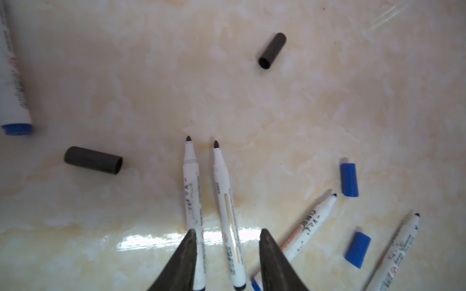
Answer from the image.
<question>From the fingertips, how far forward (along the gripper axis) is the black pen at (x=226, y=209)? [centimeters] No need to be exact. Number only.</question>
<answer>4</answer>
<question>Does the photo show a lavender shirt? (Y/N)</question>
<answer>N</answer>
